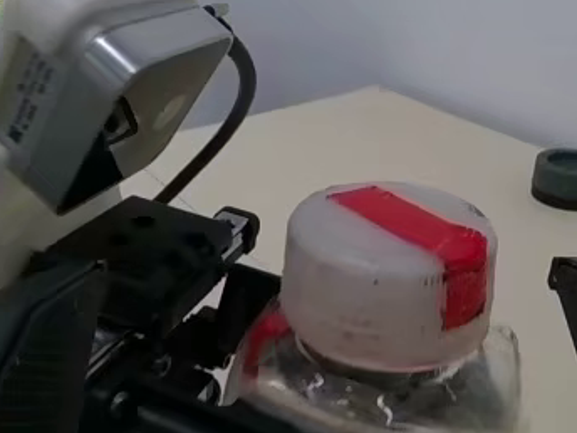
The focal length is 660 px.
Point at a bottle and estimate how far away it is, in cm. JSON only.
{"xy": [378, 353], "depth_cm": 10.6}
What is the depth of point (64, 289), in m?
0.084
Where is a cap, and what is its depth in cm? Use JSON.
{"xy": [389, 267], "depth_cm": 10.0}
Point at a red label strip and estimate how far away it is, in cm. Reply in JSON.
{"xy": [460, 247], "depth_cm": 10.4}
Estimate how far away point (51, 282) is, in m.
0.085
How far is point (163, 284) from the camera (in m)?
0.144
